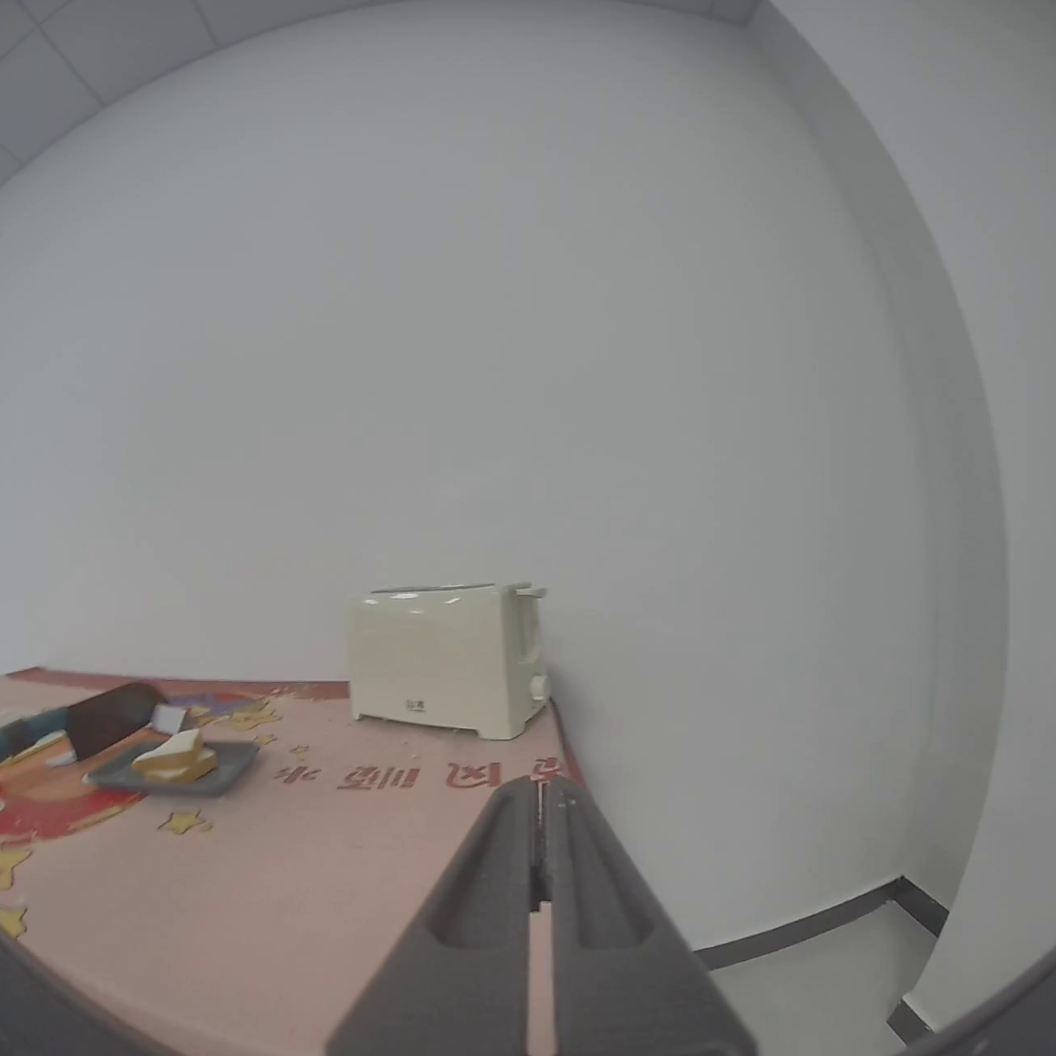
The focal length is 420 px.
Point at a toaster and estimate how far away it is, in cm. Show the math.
Position in the image: (455, 655)
Endpoints: (445, 586), (450, 727)
Size in pixels = √((450 − 445)² + (727 − 586)²) = 141 px
Real size ≈ 15.3 cm
Distance from the camera = focal length × real size ÷ size in pixels = 420 × 15.3 ÷ 141 = 45.6 cm
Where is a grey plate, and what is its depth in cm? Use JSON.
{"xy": [232, 755], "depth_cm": 34.2}
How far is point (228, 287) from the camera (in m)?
0.636
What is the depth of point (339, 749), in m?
0.392
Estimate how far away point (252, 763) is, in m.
0.342
